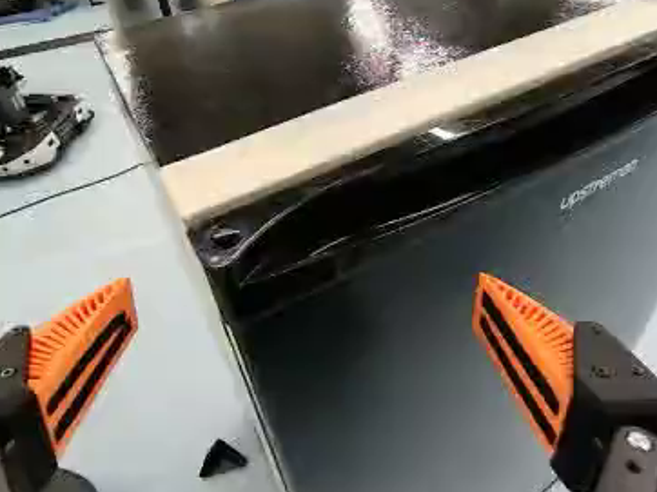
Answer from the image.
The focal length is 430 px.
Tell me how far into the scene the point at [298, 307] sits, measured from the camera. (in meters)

Approx. 0.182 m

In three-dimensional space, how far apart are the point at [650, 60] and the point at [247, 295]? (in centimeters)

Approx. 26.4 cm

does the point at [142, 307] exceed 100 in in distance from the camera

Nope

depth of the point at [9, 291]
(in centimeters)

Approx. 126.0 cm

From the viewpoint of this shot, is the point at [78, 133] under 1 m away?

Nope

